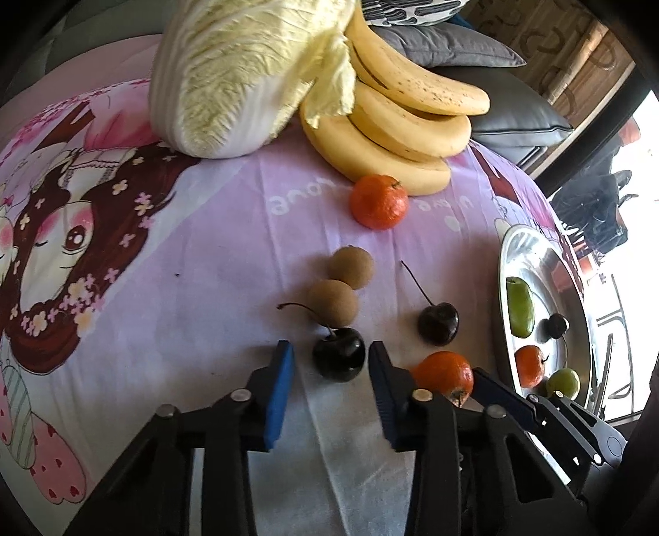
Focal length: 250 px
Along the viewing direction, how far away is the surface at column 436, row 186? -> ~211 millimeters.
i need the depth for the surface at column 426, row 414 -> ~68 millimeters.
How far is the surface at column 403, row 292 away from the surface at column 300, row 163? -> ~120 millimeters.
Compared with the surface at column 300, row 163, is the surface at column 196, row 392 farther from the camera? Write 1 for yes and 0 for no. -> 0
Is the camera more than 200 millimeters away from the surface at column 246, row 352? Write 1 for yes and 0 for no. -> 0
